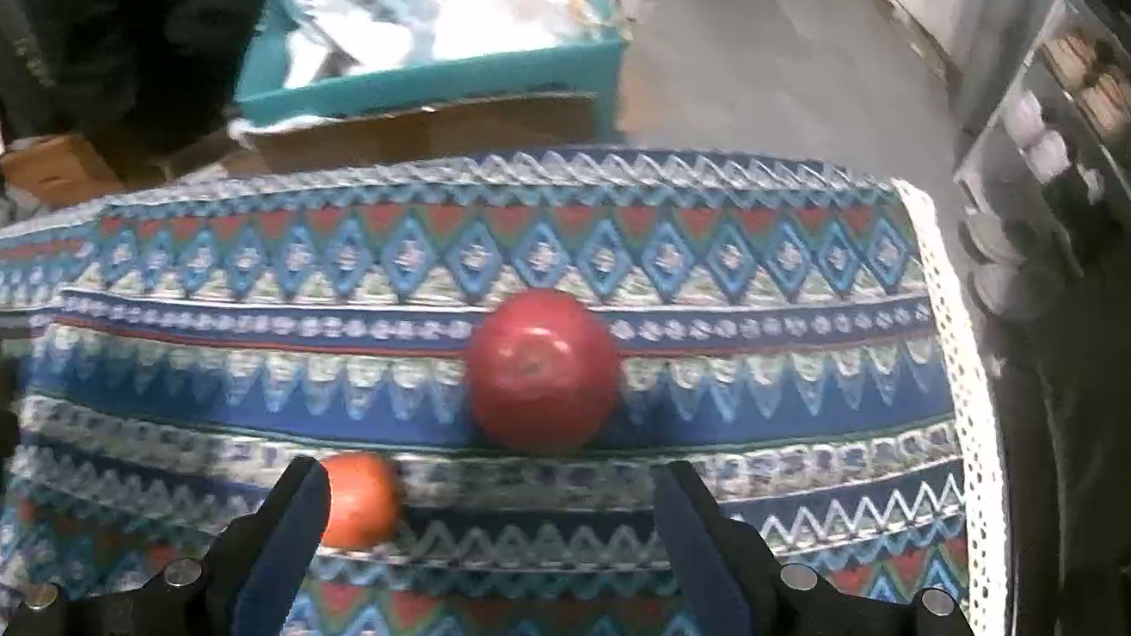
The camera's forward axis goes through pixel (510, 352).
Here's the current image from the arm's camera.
Question: Estimate the offset from the camera to the red apple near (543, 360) in centimetres, expressed along x right, y down, z forward.
Answer: 2.1, 1.1, 21.1

